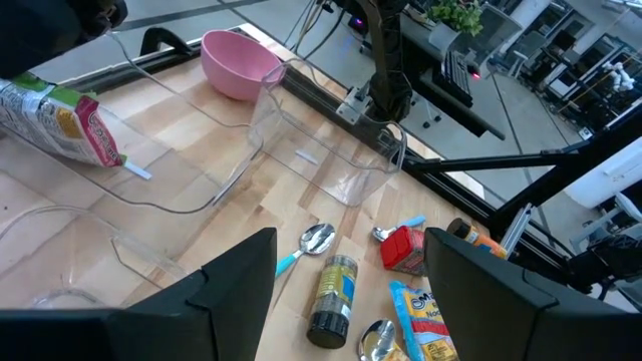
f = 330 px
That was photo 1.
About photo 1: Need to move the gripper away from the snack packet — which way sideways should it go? right
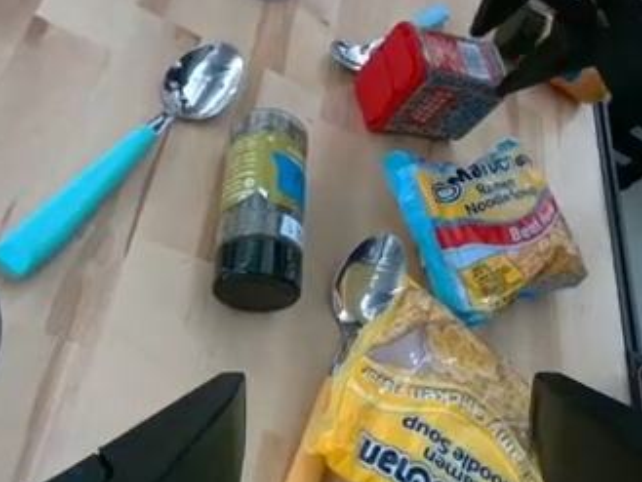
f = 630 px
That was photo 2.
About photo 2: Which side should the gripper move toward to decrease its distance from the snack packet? right
